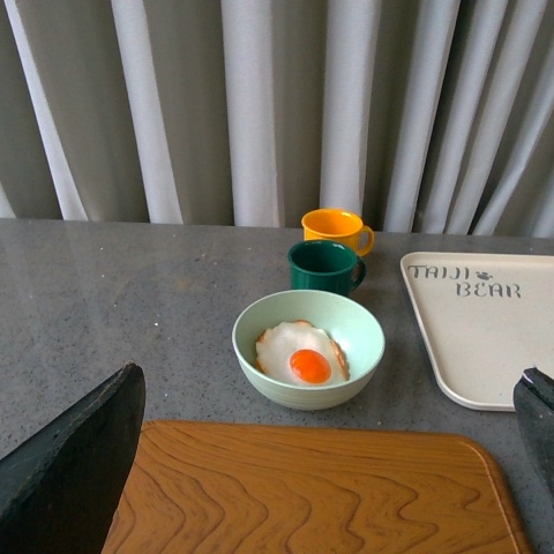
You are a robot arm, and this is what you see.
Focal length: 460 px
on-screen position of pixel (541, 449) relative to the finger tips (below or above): below
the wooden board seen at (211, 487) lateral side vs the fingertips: left
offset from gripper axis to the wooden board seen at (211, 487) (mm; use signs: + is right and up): [-58, -209]
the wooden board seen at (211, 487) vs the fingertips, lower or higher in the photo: lower
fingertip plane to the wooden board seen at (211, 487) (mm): 125
